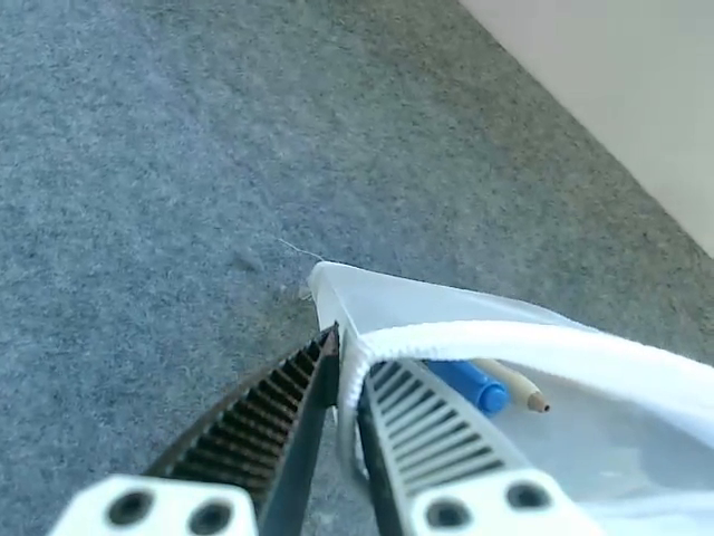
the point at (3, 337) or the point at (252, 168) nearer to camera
The point at (3, 337)

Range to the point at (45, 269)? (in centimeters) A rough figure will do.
29 centimeters

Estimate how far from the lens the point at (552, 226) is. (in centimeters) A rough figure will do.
43 centimeters

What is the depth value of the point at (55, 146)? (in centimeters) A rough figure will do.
33 centimeters

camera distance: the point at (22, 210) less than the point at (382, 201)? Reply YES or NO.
YES

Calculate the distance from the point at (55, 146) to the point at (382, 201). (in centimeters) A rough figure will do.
22 centimeters

